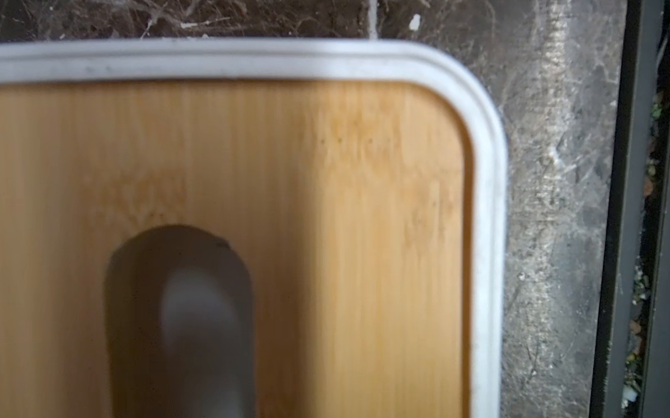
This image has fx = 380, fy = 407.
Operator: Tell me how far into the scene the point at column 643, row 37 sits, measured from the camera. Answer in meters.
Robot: about 0.158 meters
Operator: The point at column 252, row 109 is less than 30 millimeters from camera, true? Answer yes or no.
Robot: no
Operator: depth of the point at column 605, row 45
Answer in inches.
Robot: about 6.4 inches
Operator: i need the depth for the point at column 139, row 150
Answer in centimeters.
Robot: about 7.2 centimeters
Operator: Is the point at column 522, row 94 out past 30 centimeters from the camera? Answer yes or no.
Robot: no
